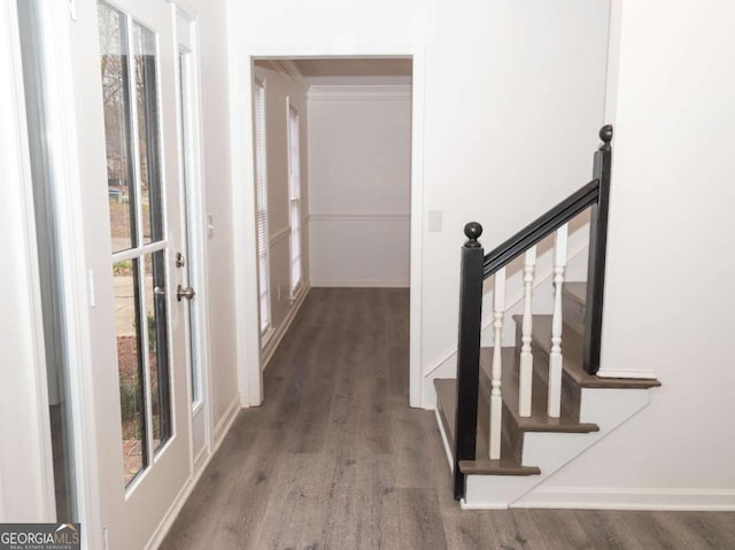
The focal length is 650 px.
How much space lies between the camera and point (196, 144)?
2916 millimetres

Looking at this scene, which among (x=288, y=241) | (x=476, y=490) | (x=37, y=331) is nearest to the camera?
(x=37, y=331)

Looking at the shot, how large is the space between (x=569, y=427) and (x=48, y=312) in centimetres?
196

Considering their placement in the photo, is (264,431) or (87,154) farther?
(264,431)

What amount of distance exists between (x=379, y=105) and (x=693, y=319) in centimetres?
559

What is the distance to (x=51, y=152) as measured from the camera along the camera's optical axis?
1.71 m

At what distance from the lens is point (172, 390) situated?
8.50 ft

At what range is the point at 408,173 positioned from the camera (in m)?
7.79

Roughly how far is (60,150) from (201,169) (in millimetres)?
1270

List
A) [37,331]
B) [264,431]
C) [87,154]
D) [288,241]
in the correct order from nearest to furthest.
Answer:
[37,331], [87,154], [264,431], [288,241]

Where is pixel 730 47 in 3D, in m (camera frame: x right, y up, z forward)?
(1.35, 0.85, 2.42)

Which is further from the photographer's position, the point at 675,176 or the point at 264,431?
the point at 264,431

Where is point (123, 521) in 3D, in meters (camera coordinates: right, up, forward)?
(-0.79, -0.80, 2.10)

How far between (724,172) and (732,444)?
1114mm

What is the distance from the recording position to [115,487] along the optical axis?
2.03 metres

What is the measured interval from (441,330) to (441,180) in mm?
871

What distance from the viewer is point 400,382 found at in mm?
4363

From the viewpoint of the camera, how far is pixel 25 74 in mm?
1604

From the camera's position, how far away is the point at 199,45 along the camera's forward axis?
9.68ft

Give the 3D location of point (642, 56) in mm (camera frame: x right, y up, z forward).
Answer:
(1032, 818, 2443)

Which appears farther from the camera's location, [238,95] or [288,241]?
[288,241]

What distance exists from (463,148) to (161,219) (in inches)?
72.1

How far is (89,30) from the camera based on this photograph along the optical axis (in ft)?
6.05
